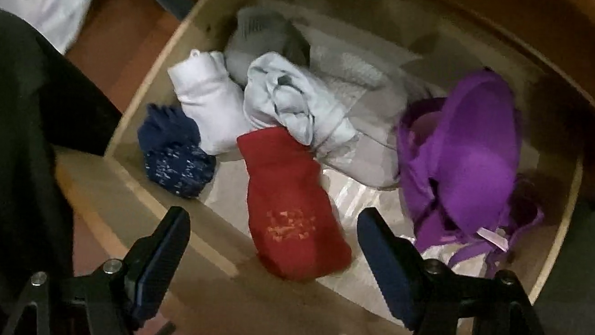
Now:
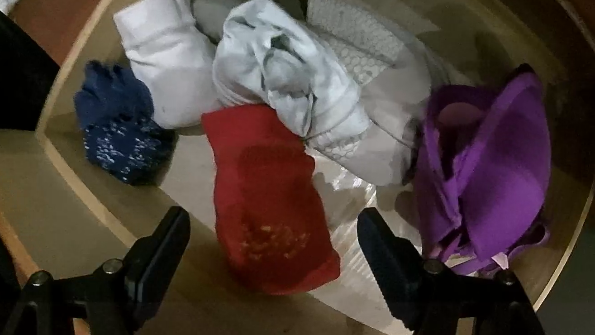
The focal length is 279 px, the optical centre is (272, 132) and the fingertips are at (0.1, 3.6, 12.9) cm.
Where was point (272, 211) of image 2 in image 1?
[289, 202]
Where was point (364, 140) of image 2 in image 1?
[358, 148]
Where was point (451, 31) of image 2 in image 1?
[429, 56]
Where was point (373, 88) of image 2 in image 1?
[360, 108]
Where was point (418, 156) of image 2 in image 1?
[400, 154]
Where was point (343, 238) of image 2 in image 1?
[350, 231]
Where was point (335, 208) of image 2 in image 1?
[345, 208]
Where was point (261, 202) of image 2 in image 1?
[280, 195]
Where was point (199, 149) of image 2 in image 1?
[236, 171]
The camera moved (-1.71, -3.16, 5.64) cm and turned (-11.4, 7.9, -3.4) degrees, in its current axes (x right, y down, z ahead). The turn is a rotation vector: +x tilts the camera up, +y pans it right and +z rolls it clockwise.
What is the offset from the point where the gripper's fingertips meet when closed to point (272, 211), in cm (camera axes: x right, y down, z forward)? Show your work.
Same point in image 1: (289, 202)
Lens distortion: small
Without the rotation = (289, 202) rotated by (11.4, -7.9, 3.4) degrees = (248, 145)
Shift in y = 145 - 211 = -66 px
Pixels from centre = 145 - 132 = 13 px
Depth = (focal length * move down - pixels from centre * move ahead) / shift = (279 * (-3.16) - 13 * 5.64) / (-66) = (-881.64 - 73.32) / (-66) = -954.96 / (-66) = 14.5 cm
Right of the camera = (x - centre x) * depth / focal length = (272 - 272) * 14.5 / 279 = 0.0 cm
Down from the camera = (y - centre y) * depth / focal length = (211 - 132) * 14.5 / 279 = 4.1 cm
From the fingertips = (right, down, depth) - fingertips = (0.0, 4.1, 14.5) - (0.1, 3.6, 12.9) = (-0.1, 0.5, 1.6) cm
Between the fingers? maybe
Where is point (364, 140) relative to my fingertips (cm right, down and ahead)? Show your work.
Same point in image 1: (358, 148)
Lens distortion: small
Without the rotation = (358, 148) rotated by (11.4, -7.9, 3.4) degrees = (318, 96)
Shift in x = 318 - 364 = -46 px
Pixels from centre = 318 - 272 = 46 px
Depth = (focal length * move right - pixels from centre * move ahead) / shift = (279 * (-1.71) - 46 * 5.64) / (-46) = (-477.09 - 259.44) / (-46) = -736.53 / (-46) = 16.0 cm
Right of the camera ~ 5.5 cm
Down from the camera ~ 0.4 cm
From the fingertips = (right, down, depth) - fingertips = (5.5, 0.4, 16.0) - (0.1, 3.6, 12.9) = (5.4, -3.2, 3.1) cm
Between the fingers? no
